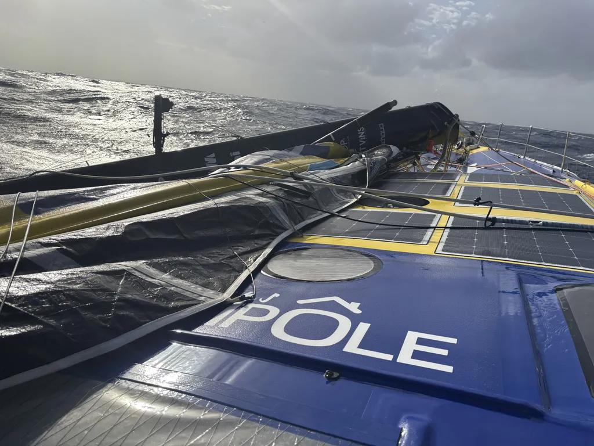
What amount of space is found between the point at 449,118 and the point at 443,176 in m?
2.25

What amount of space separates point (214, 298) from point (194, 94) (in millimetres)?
39608

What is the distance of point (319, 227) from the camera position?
4.24m

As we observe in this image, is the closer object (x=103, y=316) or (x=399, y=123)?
(x=103, y=316)

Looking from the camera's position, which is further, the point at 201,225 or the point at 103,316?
the point at 201,225

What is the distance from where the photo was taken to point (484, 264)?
3.08 m

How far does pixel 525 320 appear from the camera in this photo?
228 centimetres

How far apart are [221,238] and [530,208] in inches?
98.1

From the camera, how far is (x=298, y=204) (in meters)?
4.26

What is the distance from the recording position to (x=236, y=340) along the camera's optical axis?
210cm

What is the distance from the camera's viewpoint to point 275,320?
233 cm

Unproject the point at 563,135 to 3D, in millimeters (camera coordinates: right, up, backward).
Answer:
(18966, 6253, -29719)

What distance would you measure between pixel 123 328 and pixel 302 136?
6496 mm

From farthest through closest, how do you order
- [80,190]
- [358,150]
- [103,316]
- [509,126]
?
[509,126] → [358,150] → [80,190] → [103,316]

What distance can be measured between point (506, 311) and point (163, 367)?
1.88m

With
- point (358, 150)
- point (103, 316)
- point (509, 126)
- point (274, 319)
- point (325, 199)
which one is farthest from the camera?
point (509, 126)

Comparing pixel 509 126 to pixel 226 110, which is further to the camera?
pixel 509 126

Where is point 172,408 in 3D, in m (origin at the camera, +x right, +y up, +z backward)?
(-0.48, -0.71, -1.59)

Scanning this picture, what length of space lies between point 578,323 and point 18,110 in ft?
60.3

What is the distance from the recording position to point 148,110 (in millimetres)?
19609

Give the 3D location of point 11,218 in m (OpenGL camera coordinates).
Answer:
(-2.03, 0.04, -2.96)

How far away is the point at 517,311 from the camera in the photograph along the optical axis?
238 centimetres

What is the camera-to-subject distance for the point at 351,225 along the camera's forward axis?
428 cm
